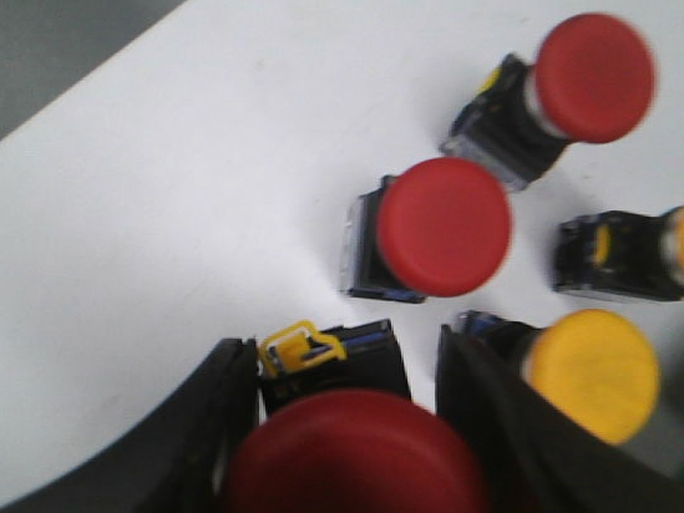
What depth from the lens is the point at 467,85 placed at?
9.79 inches

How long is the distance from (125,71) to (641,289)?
0.200 metres

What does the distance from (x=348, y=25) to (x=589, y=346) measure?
15.2 centimetres

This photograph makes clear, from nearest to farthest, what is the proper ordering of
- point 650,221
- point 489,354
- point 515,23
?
point 489,354, point 650,221, point 515,23

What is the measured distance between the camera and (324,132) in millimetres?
236

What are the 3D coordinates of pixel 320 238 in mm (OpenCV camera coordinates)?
(-8, -7, 233)

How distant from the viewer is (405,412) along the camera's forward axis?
0.097 meters

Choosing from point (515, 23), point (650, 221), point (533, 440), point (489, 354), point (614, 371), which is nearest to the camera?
point (533, 440)

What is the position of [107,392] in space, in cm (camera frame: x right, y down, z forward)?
(-8.1, 4.7, 21.4)

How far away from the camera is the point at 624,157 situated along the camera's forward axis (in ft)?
0.853

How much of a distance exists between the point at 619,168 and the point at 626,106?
91 millimetres

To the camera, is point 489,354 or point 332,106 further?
point 332,106

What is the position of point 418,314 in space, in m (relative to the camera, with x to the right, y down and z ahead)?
(0.030, 0.022, 0.238)

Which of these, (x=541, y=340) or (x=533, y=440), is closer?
(x=533, y=440)

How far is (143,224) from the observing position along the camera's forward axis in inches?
8.69

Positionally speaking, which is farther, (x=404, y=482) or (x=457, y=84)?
(x=457, y=84)

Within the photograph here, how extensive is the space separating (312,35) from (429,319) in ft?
0.395

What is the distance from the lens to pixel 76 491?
7.0cm

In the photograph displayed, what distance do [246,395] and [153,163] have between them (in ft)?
0.432

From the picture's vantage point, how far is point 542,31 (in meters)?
0.257

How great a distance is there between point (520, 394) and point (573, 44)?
11.6 cm

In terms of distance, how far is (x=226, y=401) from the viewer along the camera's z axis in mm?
100

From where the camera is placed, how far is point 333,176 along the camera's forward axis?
0.236 m
